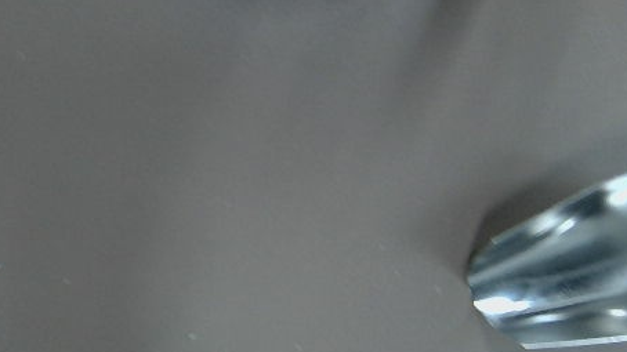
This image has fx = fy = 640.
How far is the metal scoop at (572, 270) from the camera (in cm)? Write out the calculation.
Actual size ≈ 8.7 cm
Edges: (566, 200), (579, 345)
Size in pixels = √((579 - 566)² + (345 - 200)²) = 146 px
Distance = focal length × actual size / size in pixels = 640 × 8.7 / 146 = 38.1 cm
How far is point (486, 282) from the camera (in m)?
0.383
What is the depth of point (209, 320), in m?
0.382
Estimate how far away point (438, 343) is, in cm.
39.0
